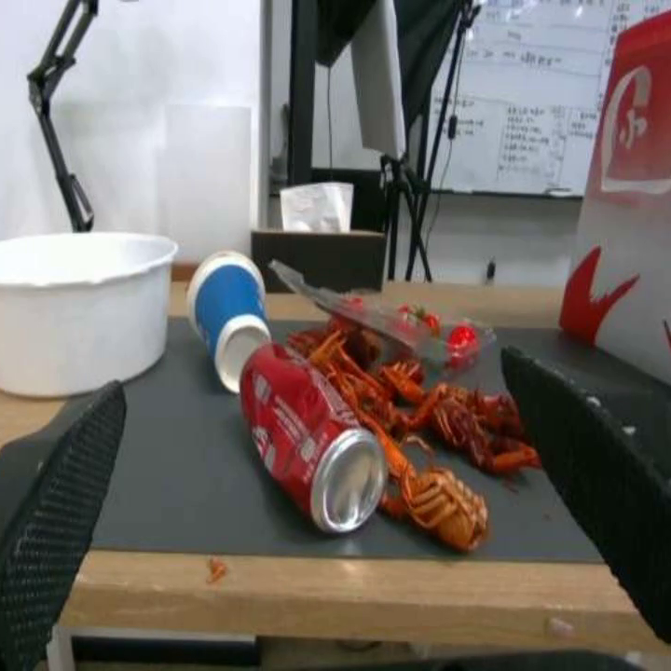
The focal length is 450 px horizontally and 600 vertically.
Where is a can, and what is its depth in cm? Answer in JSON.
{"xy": [315, 448], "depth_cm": 27.7}
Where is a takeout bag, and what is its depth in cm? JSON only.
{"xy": [641, 301], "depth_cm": 50.4}
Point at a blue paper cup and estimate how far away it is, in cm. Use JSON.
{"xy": [225, 294], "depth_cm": 46.4}
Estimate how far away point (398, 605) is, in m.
0.247
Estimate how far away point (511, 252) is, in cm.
292.2
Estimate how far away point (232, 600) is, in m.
0.253
